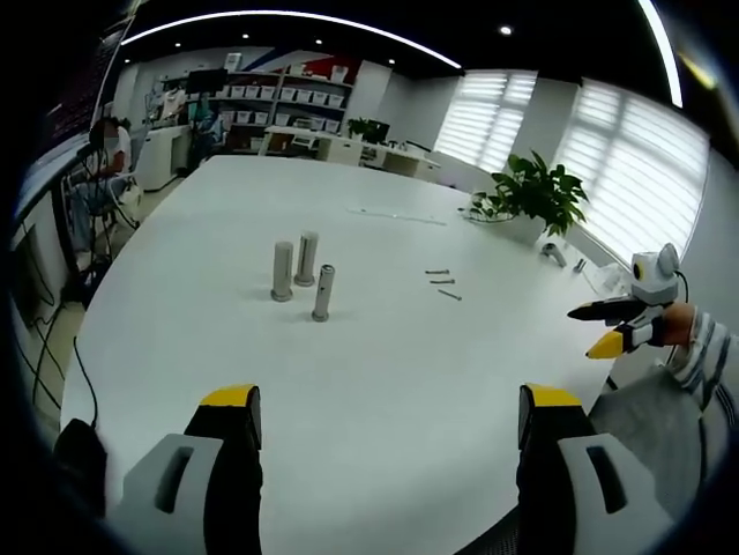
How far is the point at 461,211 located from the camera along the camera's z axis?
799 mm

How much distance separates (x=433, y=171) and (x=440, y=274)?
3.17m

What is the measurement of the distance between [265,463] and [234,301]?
17.3 centimetres

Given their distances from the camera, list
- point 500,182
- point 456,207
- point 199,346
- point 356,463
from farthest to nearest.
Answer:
point 456,207 → point 500,182 → point 199,346 → point 356,463

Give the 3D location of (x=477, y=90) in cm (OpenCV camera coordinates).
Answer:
(148.1, -308.2, 283.8)

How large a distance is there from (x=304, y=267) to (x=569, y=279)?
0.89m

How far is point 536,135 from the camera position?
2090mm

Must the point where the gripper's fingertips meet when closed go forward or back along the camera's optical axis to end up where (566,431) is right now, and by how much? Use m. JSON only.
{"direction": "back", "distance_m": 0.058}

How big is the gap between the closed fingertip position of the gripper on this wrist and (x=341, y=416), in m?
0.09

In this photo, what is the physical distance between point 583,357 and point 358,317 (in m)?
0.43

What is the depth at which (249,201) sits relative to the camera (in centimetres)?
43.9

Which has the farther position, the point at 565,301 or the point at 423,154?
the point at 423,154

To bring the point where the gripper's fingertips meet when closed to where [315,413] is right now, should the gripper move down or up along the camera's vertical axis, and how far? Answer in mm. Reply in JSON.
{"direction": "down", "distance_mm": 45}

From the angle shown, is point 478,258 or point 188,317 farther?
point 478,258

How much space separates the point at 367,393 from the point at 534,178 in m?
0.95

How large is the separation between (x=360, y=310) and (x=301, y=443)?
16.7 cm

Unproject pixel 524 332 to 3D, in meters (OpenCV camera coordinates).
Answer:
(0.227, 0.082, 0.347)

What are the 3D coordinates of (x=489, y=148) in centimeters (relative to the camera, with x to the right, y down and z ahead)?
(145.6, -187.8, 285.4)

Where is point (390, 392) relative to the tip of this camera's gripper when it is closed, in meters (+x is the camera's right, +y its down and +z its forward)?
(0.001, 0.041, 0.090)

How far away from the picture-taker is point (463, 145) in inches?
128.98

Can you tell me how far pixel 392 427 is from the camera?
0.18m

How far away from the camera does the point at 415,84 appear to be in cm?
426.3

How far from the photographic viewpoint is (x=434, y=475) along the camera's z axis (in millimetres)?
147

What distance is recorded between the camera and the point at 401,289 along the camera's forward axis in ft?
1.12

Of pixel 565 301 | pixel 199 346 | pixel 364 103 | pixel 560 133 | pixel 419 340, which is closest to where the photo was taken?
pixel 199 346

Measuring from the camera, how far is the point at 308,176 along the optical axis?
0.70 metres
